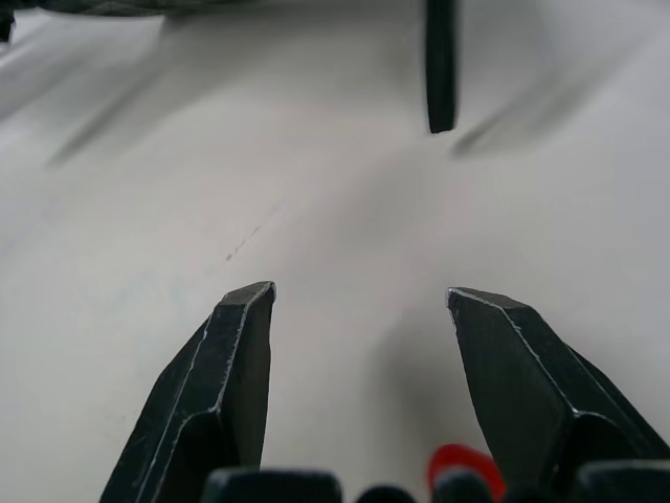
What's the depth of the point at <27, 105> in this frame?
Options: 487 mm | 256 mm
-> 256 mm
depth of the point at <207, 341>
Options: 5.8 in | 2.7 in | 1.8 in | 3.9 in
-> 2.7 in
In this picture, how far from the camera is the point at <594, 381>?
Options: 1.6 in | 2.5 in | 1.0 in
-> 2.5 in
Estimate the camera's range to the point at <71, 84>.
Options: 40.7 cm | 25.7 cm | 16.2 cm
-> 25.7 cm
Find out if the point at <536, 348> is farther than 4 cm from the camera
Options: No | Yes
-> Yes
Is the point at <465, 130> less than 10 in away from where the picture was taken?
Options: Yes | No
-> Yes
